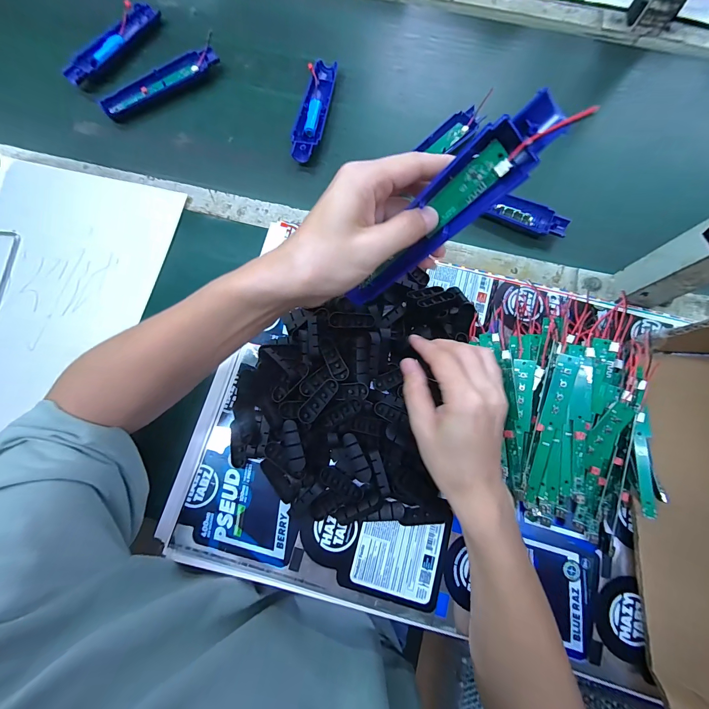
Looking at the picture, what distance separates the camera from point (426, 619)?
31.1 centimetres

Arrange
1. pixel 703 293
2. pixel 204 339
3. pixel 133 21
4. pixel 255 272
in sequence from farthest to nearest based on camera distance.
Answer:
pixel 133 21 → pixel 703 293 → pixel 204 339 → pixel 255 272

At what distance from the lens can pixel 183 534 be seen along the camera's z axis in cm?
31.9

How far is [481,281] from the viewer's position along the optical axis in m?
0.393

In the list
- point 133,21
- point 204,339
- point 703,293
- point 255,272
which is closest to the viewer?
point 255,272

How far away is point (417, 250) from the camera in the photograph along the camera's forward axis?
253mm

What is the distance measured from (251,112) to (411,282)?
350 mm

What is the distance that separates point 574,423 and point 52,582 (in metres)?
0.406

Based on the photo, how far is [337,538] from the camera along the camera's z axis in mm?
325

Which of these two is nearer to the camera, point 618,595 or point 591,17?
point 618,595

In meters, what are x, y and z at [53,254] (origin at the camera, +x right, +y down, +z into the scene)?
(-0.367, -0.121, 0.401)

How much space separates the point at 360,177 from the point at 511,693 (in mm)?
398

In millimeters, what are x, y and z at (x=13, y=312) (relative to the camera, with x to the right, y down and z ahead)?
(-401, -49, 386)

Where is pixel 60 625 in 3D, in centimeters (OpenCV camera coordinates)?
(-17.4, 16.0, 19.4)

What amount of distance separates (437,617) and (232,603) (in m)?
0.191

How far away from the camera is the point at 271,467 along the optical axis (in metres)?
0.329

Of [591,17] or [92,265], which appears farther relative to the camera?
[591,17]

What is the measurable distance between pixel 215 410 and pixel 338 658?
281mm

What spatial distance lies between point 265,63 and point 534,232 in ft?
1.489

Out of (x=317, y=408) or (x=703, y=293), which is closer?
(x=317, y=408)

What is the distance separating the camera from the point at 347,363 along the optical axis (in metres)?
0.328

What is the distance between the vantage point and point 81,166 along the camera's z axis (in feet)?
1.421

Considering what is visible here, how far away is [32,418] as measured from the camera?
245 millimetres
